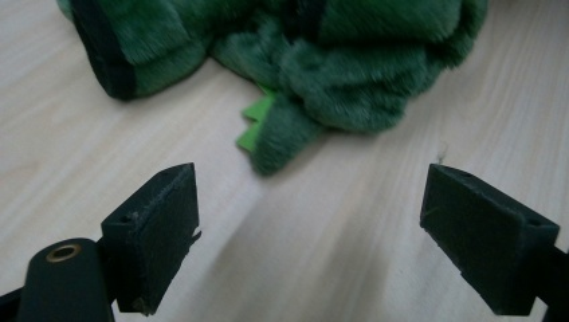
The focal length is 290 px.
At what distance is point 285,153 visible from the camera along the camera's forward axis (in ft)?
0.431

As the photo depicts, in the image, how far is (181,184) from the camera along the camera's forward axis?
3.10 inches

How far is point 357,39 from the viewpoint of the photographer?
0.404 ft

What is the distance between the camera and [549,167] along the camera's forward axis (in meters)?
0.140

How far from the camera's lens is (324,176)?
0.446ft

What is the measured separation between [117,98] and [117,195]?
0.182 feet

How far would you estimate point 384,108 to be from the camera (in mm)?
129

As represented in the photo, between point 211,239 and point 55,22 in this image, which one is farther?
point 55,22

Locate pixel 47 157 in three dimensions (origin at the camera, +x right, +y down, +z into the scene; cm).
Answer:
(-11.3, -0.2, 13.8)

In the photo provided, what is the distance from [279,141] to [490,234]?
0.085 metres

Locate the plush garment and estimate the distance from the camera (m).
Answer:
[336, 66], 0.124 m

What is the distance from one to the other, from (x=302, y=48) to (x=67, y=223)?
0.127 m

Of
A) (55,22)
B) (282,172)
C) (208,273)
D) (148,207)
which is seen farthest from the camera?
(55,22)

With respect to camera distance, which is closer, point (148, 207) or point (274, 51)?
point (148, 207)

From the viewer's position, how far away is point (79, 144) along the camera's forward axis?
142 millimetres

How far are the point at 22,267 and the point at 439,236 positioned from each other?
0.152 m

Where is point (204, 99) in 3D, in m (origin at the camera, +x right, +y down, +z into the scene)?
(-0.043, -0.033, 0.157)

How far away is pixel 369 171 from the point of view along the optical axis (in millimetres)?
138
